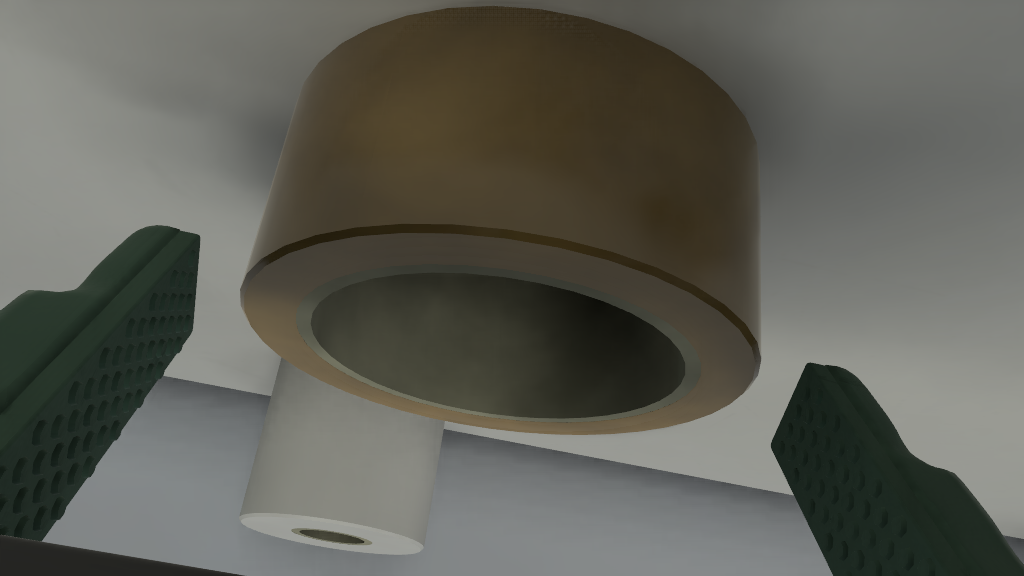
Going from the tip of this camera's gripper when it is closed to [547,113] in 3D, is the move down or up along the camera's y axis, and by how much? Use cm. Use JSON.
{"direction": "up", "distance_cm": 3.9}

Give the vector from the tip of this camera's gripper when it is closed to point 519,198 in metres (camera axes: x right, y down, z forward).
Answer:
(0.003, -0.024, -0.027)

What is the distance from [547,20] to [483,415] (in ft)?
0.333

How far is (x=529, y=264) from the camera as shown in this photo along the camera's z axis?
13.0 centimetres

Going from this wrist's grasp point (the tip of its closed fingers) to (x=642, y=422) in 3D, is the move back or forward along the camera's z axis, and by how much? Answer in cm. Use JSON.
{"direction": "forward", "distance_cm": 4.2}

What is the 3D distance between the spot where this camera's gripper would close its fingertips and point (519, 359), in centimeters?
5.8

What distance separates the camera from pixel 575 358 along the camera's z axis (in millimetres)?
206

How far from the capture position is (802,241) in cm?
20.1

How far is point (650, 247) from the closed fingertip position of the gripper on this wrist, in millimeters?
37

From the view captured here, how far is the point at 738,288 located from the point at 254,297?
0.291 feet

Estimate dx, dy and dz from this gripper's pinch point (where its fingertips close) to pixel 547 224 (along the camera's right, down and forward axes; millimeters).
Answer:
(7, -20, -28)

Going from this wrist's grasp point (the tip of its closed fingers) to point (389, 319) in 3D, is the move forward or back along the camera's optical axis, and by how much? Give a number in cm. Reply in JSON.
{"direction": "forward", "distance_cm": 4.8}

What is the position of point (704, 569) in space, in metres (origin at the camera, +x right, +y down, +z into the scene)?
(0.095, 0.138, 0.406)

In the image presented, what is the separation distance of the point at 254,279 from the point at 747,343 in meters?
0.089

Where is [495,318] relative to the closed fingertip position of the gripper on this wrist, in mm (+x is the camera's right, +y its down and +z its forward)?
(-3, -3, 62)

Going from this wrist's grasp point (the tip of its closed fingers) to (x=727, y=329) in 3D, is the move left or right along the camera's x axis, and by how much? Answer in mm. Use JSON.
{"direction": "right", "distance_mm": 39}

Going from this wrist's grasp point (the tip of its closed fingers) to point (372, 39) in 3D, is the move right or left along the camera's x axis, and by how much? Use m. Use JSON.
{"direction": "left", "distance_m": 0.024}

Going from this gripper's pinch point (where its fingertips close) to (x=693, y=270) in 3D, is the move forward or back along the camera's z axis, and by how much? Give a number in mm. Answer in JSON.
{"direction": "back", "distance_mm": 20}

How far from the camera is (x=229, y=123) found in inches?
7.34

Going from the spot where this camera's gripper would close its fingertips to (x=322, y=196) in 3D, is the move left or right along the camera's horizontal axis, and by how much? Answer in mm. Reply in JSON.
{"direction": "left", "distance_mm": 30}
